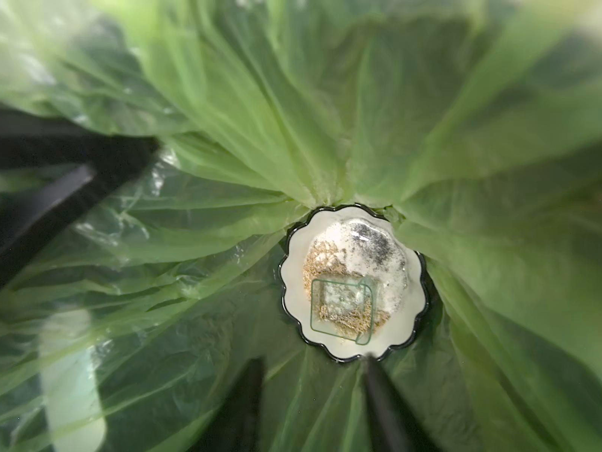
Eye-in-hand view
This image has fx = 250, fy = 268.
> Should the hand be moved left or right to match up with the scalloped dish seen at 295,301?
Left.
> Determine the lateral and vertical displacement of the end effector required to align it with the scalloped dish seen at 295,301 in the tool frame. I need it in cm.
Left 1.9 centimeters / down 8.4 centimeters.
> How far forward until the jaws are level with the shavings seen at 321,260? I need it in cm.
About 17.9 centimeters.
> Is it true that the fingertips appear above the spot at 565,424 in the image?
Yes.
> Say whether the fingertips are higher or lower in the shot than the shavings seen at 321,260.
Lower.
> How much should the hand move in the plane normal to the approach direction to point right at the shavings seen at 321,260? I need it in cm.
Right 0.7 centimeters / down 7.5 centimeters.
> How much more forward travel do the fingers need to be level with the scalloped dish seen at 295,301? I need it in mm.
About 127 millimeters.
